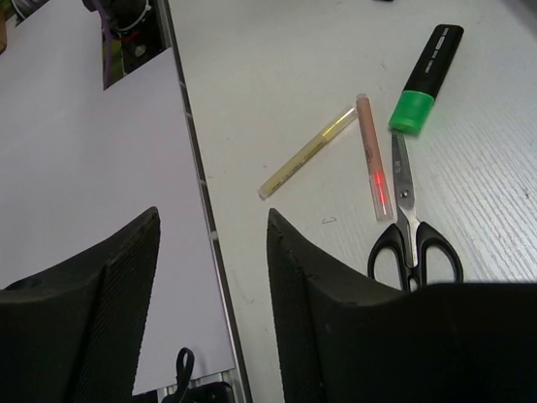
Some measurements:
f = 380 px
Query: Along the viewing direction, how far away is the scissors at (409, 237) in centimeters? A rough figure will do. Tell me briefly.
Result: That's 29 cm.
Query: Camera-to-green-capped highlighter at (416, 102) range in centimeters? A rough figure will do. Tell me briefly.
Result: 32 cm from the camera.
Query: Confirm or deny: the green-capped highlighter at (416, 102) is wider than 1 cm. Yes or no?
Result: Yes.
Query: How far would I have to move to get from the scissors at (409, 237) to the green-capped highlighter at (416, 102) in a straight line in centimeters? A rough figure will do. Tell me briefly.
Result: 11 cm
